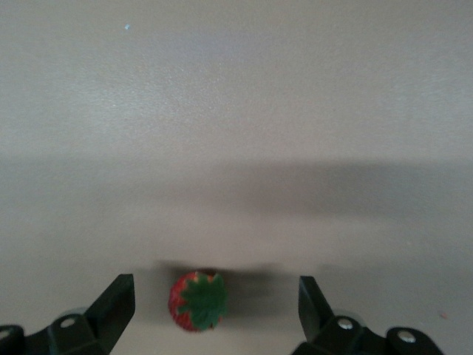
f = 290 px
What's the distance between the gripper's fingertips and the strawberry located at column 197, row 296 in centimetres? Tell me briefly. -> approx 1.5 cm
